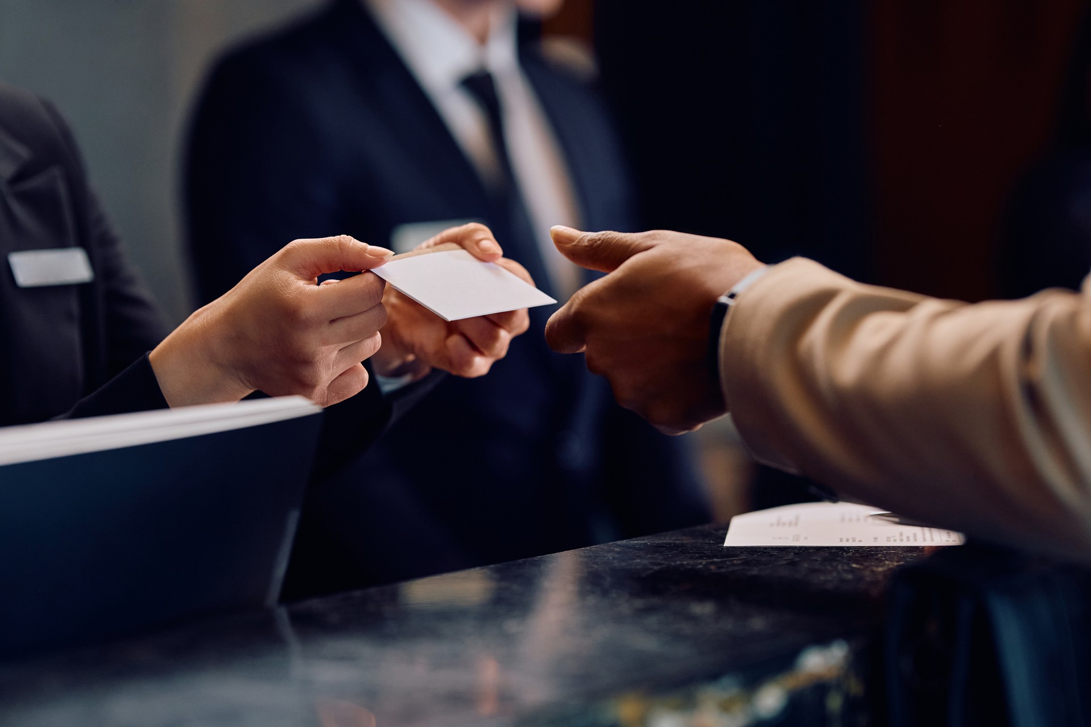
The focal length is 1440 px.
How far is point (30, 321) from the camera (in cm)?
97.4
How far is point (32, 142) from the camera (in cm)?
101.6
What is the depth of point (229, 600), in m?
0.668
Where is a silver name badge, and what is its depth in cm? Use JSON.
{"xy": [50, 267], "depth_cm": 99.5}
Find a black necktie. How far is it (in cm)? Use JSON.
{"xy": [507, 184], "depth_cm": 141.7}
